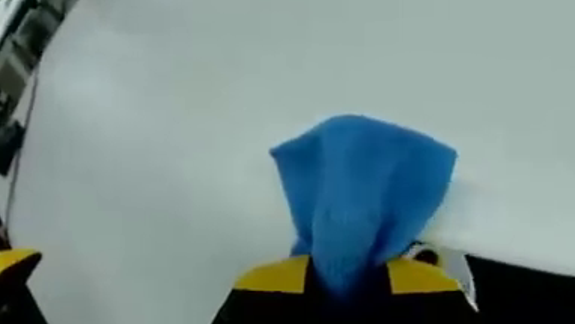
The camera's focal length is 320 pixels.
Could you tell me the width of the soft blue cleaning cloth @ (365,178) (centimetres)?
Around 6 centimetres, I'd say.
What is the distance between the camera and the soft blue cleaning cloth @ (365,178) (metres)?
Depth: 0.11 metres.
